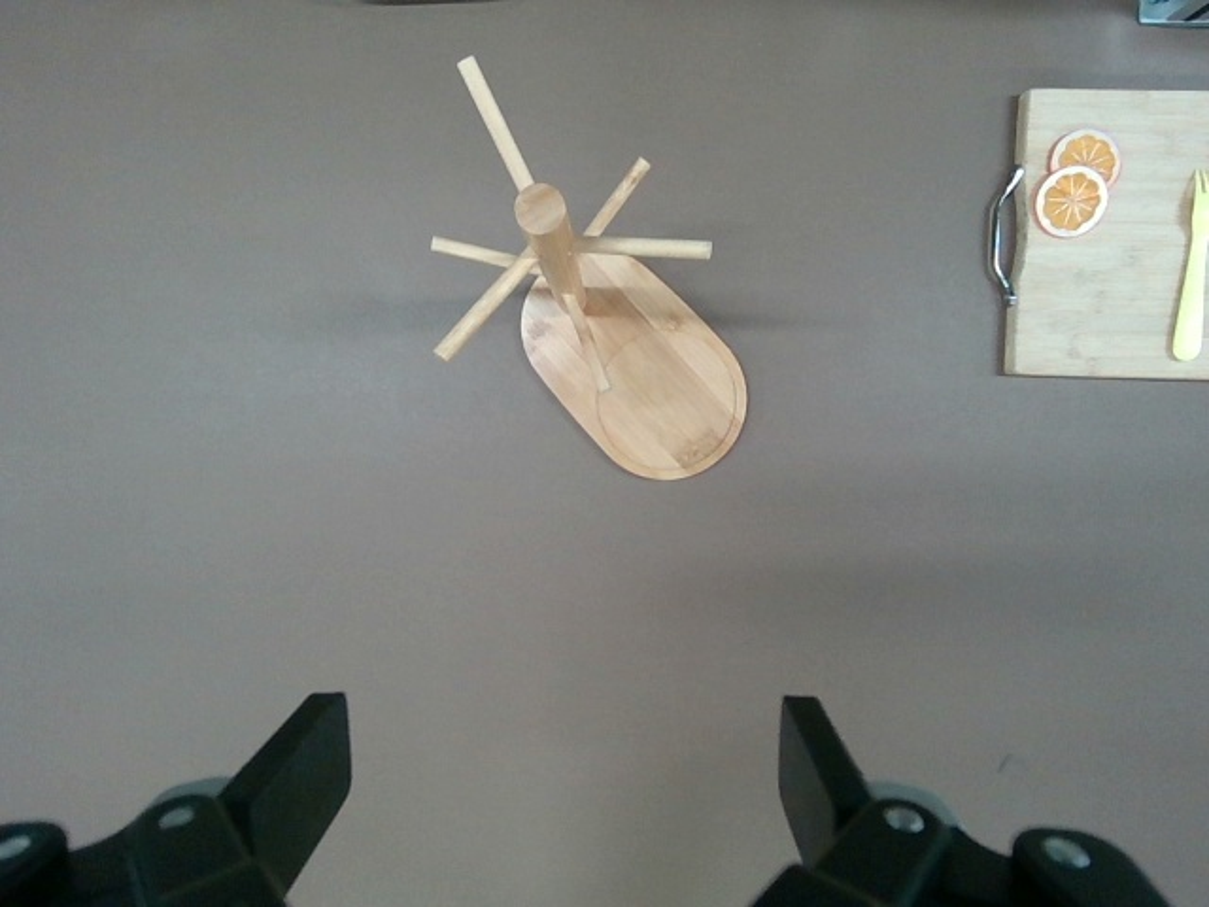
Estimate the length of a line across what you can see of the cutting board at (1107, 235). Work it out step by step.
Real size ≈ 23.8 cm
Endpoints: (1106, 376), (1110, 90)
Size in the image = √((1110 - 1106)² + (376 - 90)²) = 286 px
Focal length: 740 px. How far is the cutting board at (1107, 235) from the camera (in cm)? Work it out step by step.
Distance = focal length × real size / size in the image = 740 × 23.8 / 286 = 61.6 cm
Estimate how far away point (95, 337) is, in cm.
63.1
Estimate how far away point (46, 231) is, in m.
0.625
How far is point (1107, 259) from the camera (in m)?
0.616
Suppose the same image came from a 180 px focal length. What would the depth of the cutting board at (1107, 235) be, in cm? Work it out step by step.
Distance = focal length × real size / size in the image = 180 × 23.8 / 286 = 15.0 cm
